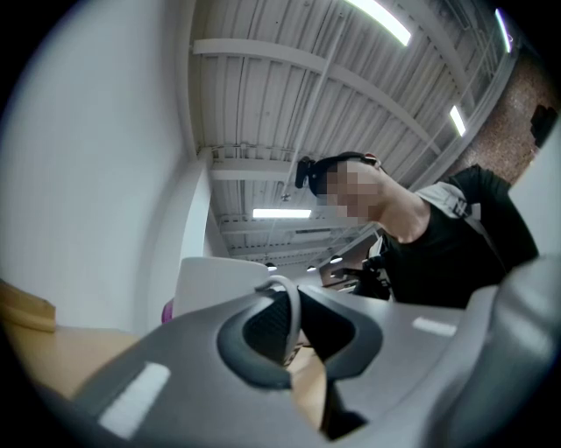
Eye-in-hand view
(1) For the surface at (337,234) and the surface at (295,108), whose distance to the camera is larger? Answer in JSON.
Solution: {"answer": "surface at (337,234)"}
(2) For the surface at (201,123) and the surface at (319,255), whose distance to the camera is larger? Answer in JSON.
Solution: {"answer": "surface at (319,255)"}
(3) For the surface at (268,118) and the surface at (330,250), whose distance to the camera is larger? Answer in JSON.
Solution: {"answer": "surface at (330,250)"}
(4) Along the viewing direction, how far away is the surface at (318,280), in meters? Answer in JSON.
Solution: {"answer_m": 4.69}
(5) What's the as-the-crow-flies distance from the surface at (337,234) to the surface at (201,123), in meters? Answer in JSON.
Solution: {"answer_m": 4.53}
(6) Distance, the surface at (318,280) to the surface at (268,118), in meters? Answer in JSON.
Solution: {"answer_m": 5.03}
